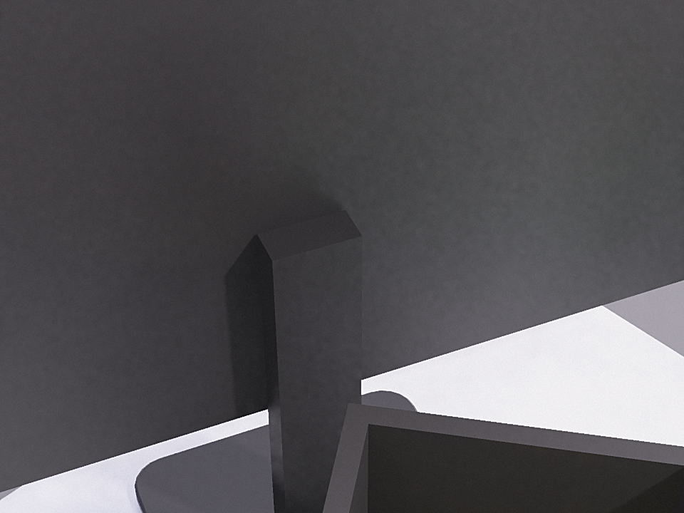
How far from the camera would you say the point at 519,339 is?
3.721 ft

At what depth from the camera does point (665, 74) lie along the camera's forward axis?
2.813 feet

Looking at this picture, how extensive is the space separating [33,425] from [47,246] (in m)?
0.135

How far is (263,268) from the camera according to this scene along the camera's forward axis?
814mm

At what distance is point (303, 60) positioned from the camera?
0.743m

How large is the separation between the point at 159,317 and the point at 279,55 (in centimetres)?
18.0

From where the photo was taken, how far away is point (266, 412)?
1077mm

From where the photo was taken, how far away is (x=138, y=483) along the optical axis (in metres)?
1.014

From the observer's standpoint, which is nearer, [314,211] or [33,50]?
[33,50]

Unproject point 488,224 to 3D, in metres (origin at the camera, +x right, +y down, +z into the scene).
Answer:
(0.092, -0.020, 0.880)

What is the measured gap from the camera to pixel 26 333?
0.787 m

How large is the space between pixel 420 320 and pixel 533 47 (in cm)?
20.5

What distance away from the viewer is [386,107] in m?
0.786

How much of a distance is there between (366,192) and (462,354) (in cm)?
33.3

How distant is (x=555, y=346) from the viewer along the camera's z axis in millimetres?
1128

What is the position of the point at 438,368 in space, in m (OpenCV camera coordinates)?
(0.076, 0.089, 1.111)

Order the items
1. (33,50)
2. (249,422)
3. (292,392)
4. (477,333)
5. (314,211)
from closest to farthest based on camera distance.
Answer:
1. (33,50)
2. (314,211)
3. (292,392)
4. (477,333)
5. (249,422)

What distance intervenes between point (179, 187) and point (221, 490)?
32.0 cm

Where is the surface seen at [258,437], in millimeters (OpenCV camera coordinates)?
(-62, 135, 1046)

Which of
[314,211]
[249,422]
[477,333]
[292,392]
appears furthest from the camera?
[249,422]

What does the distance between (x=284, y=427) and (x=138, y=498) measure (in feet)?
0.578

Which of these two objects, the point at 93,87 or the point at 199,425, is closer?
the point at 93,87
